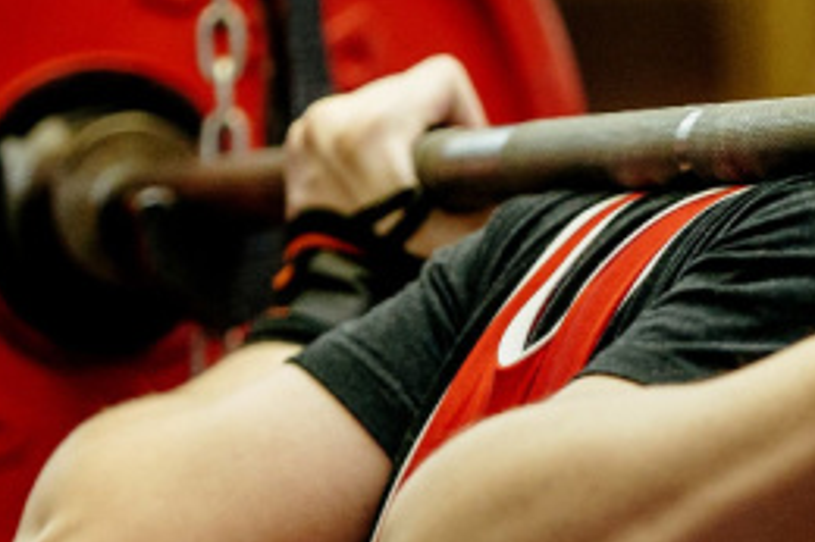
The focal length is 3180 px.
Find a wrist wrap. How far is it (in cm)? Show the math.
Pixel: (340, 267)
Edges: (246, 339), (421, 202)
Size in pixels = √((421 − 246)² + (339 − 202)²) = 222 px
True size ≈ 9.5 cm
Depth = focal length × true size / size in pixels = 3180 × 9.5 / 222 = 136.1 cm
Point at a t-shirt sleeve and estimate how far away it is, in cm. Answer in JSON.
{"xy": [760, 280], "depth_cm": 107.7}
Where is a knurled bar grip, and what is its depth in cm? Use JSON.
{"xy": [584, 155], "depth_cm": 122.4}
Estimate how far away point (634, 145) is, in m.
1.20
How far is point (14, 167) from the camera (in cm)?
154.1
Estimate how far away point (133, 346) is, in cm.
157.1
